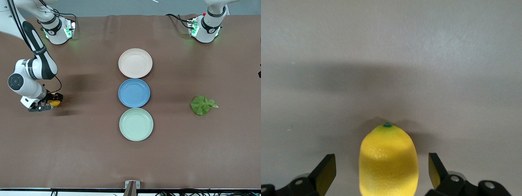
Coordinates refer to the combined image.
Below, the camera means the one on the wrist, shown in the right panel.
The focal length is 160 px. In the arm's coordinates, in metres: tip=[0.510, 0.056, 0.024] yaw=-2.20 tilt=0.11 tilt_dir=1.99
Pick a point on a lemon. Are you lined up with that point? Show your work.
Lemon: pixel (388, 161)
Spot straight below the gripper: (382, 156)
Error right in the image ≈ 0.009 m
Error up in the image ≈ 0.011 m, ignoring height (the point only appears below the landing spot because of the viewpoint)
Image right, in the arm's axes = (cos(yaw), sin(yaw)) = (cos(-2.20), sin(-2.20)) = (-0.589, -0.808)
Image up, in the arm's axes = (-sin(yaw), cos(yaw)) = (0.808, -0.589)
Move = error right · image right + error up · image up = 0.009 · (-0.589, -0.808) + 0.011 · (0.808, -0.589) = (0.004, -0.014) m
Target = tip + move = (0.510, 0.056) + (0.004, -0.014) = (0.514, 0.042) m
Distance to move = √(0.004² + (-0.014)²) = 0.015 m
Lined up (within 0.02 m)? 0.015 < 0.02, so yes
